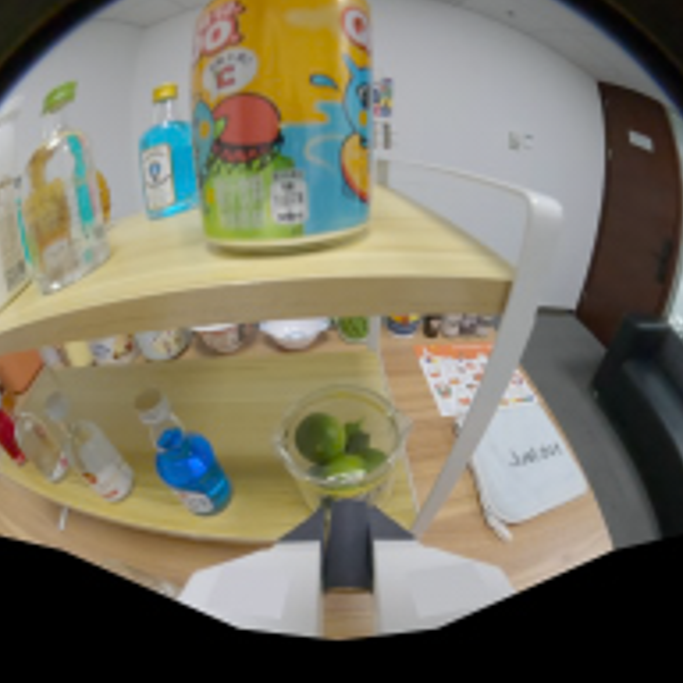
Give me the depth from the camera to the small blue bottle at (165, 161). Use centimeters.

It's about 14.0 cm away.

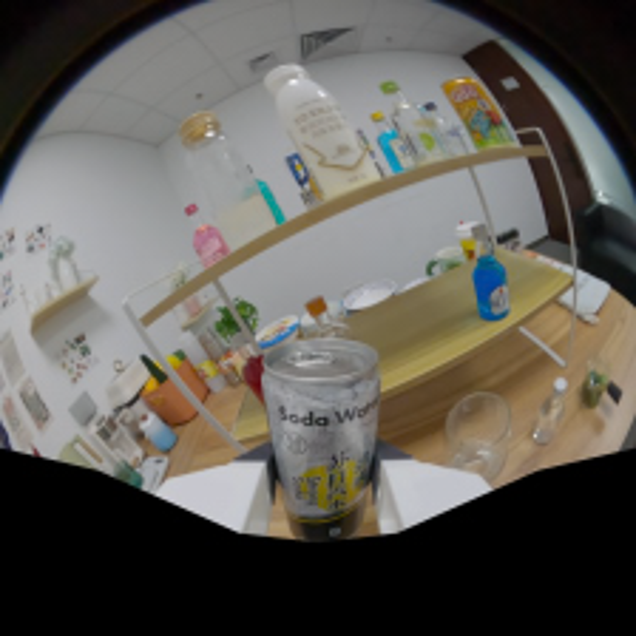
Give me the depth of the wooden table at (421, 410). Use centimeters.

It's about 35.6 cm away.

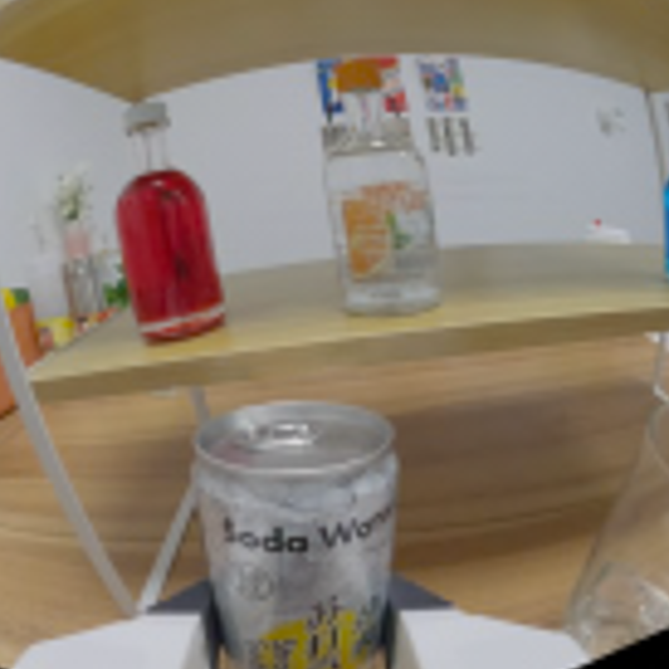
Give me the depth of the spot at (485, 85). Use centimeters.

It's about 170.5 cm away.

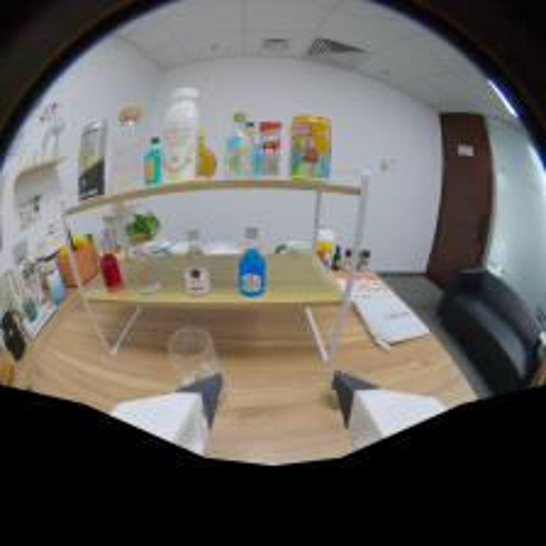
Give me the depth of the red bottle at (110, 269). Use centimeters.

It's about 28.9 cm away.

